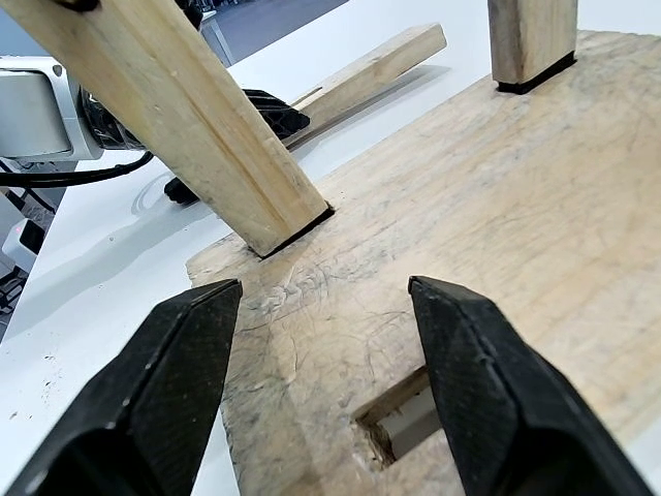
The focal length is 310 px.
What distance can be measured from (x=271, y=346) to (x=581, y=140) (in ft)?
0.459

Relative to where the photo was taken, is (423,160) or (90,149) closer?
(423,160)

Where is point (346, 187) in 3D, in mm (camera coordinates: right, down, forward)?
(10, -41, 158)

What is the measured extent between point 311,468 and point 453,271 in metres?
0.071

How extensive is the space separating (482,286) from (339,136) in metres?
0.183

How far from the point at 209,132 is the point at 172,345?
0.306 feet

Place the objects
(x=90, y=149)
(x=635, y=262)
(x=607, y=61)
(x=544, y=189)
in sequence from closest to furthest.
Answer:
(x=635, y=262)
(x=544, y=189)
(x=607, y=61)
(x=90, y=149)

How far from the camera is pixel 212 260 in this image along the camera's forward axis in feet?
0.522

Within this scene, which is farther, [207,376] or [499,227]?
[499,227]

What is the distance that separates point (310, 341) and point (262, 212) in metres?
0.064

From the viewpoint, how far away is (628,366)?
7.3cm

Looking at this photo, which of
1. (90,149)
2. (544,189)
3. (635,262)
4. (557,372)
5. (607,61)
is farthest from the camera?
(90,149)

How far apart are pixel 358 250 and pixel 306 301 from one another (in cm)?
2.9

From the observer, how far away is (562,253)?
3.72 inches

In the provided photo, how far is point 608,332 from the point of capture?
0.078 metres

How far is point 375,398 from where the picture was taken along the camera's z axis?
0.280 feet

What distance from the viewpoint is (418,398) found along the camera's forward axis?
0.289ft

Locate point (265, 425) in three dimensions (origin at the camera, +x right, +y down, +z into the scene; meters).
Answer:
(-0.017, 0.045, 0.091)

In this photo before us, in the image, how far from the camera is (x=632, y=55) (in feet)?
0.465

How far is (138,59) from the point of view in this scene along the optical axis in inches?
4.32

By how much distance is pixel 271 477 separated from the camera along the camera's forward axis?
3.18 inches

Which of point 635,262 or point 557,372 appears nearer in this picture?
point 557,372

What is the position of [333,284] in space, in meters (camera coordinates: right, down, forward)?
(0.002, 0.006, 0.118)
